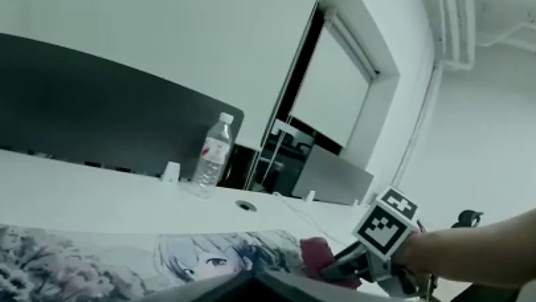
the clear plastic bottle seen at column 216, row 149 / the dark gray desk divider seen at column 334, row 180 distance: 733 millimetres.
